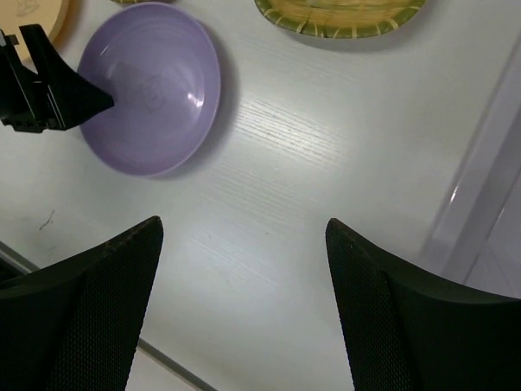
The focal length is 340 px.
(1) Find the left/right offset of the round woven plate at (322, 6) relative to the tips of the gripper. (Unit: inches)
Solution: right 2.7
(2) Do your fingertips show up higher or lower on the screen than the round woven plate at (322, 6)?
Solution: lower
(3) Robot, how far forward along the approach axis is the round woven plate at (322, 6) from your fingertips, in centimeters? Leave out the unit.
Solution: 26.3
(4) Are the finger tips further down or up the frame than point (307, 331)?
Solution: up
